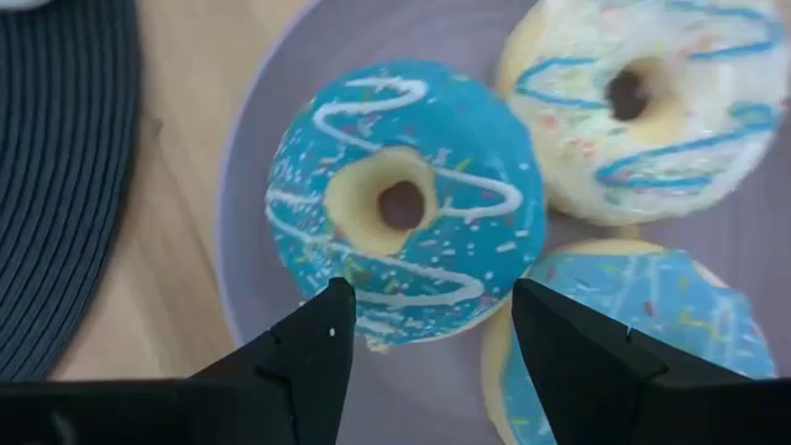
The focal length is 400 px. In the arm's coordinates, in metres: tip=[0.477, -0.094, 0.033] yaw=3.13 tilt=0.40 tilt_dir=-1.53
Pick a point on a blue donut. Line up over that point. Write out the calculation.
Blue donut: at (433, 288)
Spot straight below the gripper: (435, 295)
Gap right in the image: about -0.001 m
Gap up in the image: about 0.003 m
Image right, in the arm's axes = (cos(yaw), sin(yaw)) = (cos(3.13), sin(3.13)) = (-1.000, 0.012)
Image up, in the arm's axes = (-sin(yaw), cos(yaw)) = (-0.012, -1.000)
Move = gap right * image right + gap up * image up = -0.001 * (-1.000, 0.012) + 0.003 * (-0.012, -1.000) = (0.001, -0.003) m
Goal = tip + move = (0.477, -0.094) + (0.001, -0.003) = (0.478, -0.097) m
Length of the move = sqrt(0.001^2 + (-0.003)^2) = 0.003 m
Lined up before the move (within 0.02 m)? 0.003 < 0.02, so yes
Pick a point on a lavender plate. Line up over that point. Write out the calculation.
Lavender plate: at (415, 399)
Spot straight below the gripper: (435, 295)
Gap right in the image: about -0.005 m
Gap up in the image: about -0.039 m
Image right, in the arm's axes = (cos(yaw), sin(yaw)) = (cos(3.13), sin(3.13)) = (-1.000, 0.012)
Image up, in the arm's axes = (-sin(yaw), cos(yaw)) = (-0.012, -1.000)
Move = gap right * image right + gap up * image up = -0.005 * (-1.000, 0.012) + (-0.039) * (-0.012, -1.000) = (0.005, 0.039) m
Goal = tip + move = (0.477, -0.094) + (0.005, 0.039) = (0.482, -0.055) m
Length of the move = sqrt(0.005^2 + 0.039^2) = 0.039 m
Lined up before the move (within 0.02 m)? 0.039 >= 0.02, so no
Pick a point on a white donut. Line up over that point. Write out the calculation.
White donut: at (644, 162)
Spot straight below the gripper: (435, 295)
Gap right in the image: about 0.058 m
Gap up in the image: about 0.037 m
Image right, in the arm's axes = (cos(yaw), sin(yaw)) = (cos(3.13), sin(3.13)) = (-1.000, 0.012)
Image up, in the arm's axes = (-sin(yaw), cos(yaw)) = (-0.012, -1.000)
Move = gap right * image right + gap up * image up = 0.058 * (-1.000, 0.012) + 0.037 * (-0.012, -1.000) = (-0.058, -0.036) m
Goal = tip + move = (0.477, -0.094) + (-0.058, -0.036) = (0.419, -0.130) m
Length of the move = sqrt((-0.058)^2 + (-0.036)^2) = 0.068 m
Lined up before the move (within 0.02 m)? 0.068 >= 0.02, so no
